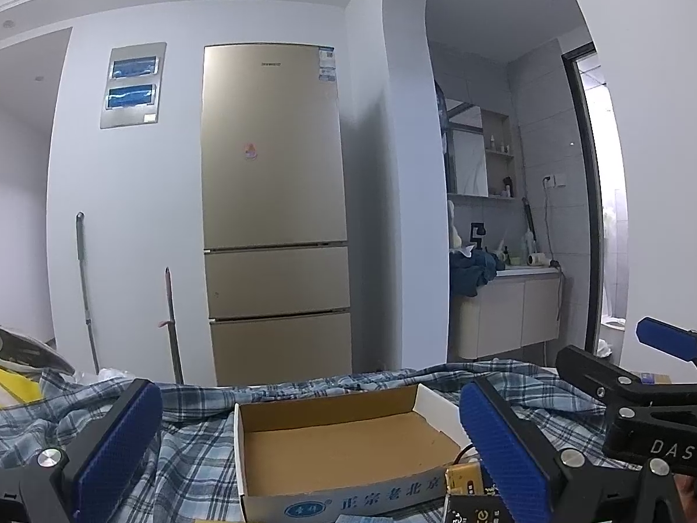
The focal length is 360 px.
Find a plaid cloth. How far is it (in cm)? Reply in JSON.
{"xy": [184, 481], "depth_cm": 29.9}
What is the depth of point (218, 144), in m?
1.198
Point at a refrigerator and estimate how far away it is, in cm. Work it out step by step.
Pixel: (275, 229)
Opposite edges: (203, 216), (344, 209)
Size in pixels = sqrt((344 - 203)^2 + (216 - 209)^2) = 141 px
Physical size: about 51.5 cm
Distance from the camera = focal length * physical size / size in pixels = 360 * 51.5 / 141 = 131.5 cm
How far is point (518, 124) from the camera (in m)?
2.038
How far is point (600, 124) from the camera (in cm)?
159.3
